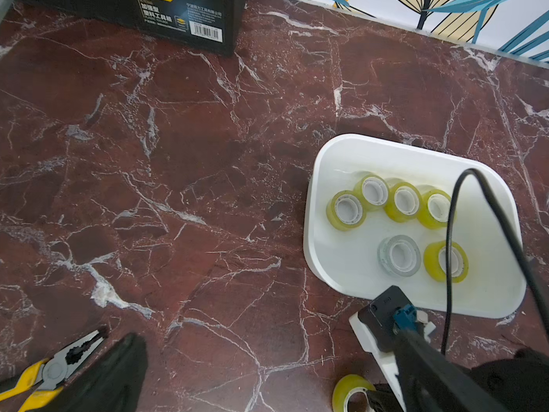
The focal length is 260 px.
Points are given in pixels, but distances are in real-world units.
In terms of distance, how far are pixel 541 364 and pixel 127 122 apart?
397 mm

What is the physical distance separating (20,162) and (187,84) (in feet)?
0.690

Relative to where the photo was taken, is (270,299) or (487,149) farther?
(487,149)

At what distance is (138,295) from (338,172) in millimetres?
274

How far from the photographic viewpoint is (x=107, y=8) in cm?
32.1

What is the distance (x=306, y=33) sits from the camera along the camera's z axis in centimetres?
40.6

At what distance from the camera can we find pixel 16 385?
234 millimetres

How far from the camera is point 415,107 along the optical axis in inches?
16.06

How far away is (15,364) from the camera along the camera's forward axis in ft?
0.820

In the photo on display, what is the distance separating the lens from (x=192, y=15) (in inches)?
12.22

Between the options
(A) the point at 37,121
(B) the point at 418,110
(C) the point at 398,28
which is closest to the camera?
(A) the point at 37,121

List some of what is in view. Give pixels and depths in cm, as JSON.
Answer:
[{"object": "storage box", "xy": [401, 150], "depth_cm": 30.9}]

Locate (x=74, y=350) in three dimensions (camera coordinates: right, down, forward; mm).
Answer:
(-188, 127, 250)

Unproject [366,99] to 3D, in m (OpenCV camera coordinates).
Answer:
(0.140, -0.151, 0.396)

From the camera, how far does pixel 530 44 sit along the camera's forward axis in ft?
1.598

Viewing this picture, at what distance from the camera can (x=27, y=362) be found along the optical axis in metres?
0.252

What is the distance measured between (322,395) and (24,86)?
486 mm

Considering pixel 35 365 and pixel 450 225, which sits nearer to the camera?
pixel 35 365
